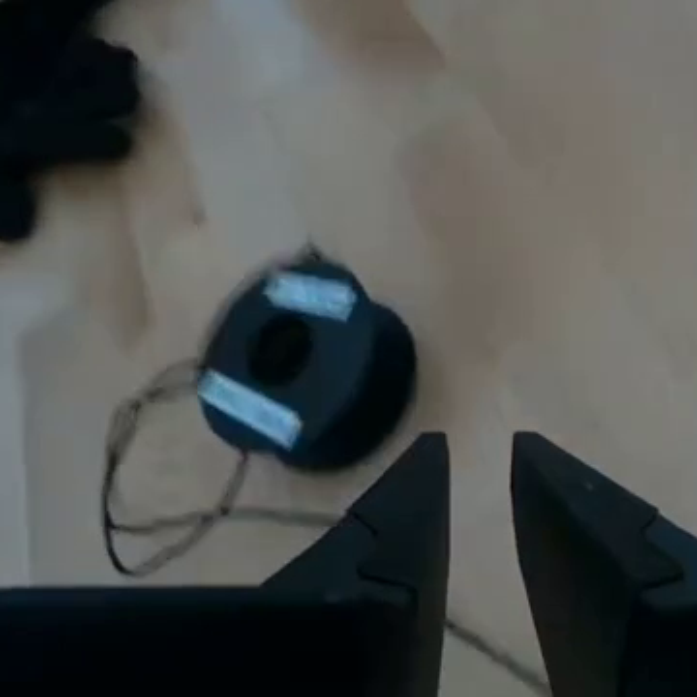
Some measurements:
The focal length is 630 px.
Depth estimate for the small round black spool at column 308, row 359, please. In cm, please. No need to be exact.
about 19 cm
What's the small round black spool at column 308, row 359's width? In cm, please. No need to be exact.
about 7 cm
